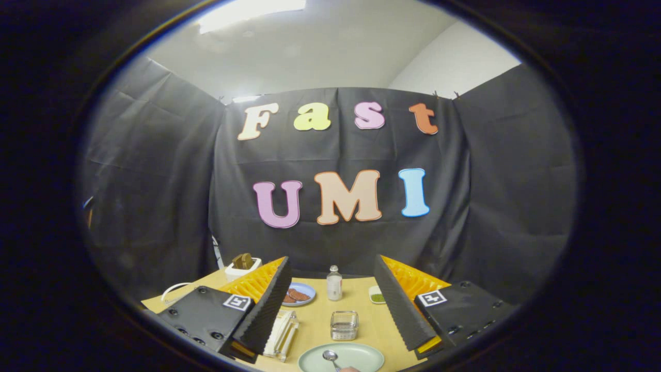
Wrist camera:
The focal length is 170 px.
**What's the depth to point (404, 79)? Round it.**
1.74 m

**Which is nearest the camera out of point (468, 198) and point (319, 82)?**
Point (468, 198)

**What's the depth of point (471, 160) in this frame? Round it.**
0.89 m

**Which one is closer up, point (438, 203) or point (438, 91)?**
Point (438, 203)

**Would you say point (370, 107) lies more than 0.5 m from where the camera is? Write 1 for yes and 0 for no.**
1

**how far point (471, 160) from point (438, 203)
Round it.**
0.49 m

